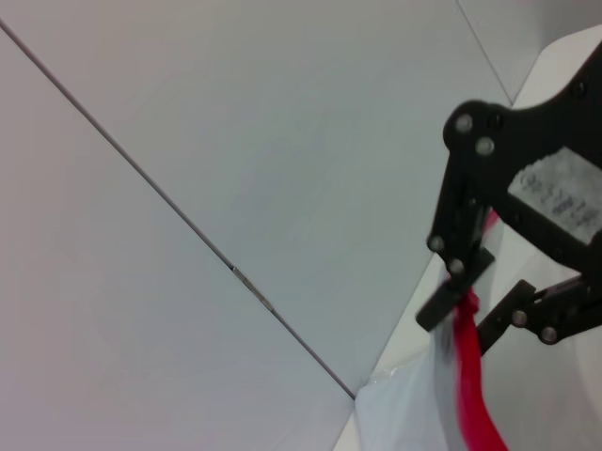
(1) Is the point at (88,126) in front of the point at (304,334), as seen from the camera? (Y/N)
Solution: Y
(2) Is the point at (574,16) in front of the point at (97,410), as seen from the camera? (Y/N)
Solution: N
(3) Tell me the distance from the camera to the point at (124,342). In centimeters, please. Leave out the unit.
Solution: 36.1
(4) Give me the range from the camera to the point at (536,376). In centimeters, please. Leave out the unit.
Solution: 39.9
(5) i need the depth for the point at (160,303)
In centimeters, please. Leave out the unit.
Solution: 37.7
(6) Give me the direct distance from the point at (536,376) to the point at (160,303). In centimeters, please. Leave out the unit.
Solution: 26.1
